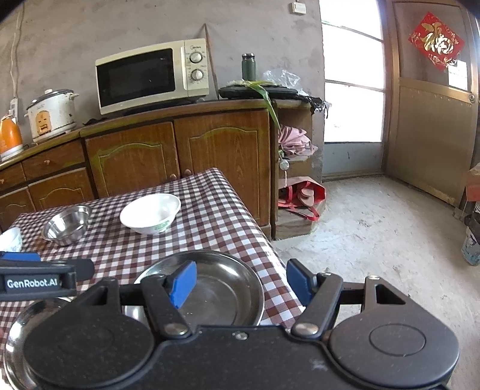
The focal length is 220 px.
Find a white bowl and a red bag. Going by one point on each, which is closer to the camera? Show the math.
White bowl: pixel (152, 213), depth ≈ 53.8 cm
Red bag: pixel (300, 191), depth ≈ 119.3 cm
Comparison: 53.8 < 119.3
Answer: white bowl
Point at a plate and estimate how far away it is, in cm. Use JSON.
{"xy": [227, 294], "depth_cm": 32.9}
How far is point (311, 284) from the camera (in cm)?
8.9
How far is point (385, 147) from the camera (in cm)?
179.6
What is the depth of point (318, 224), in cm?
124.3
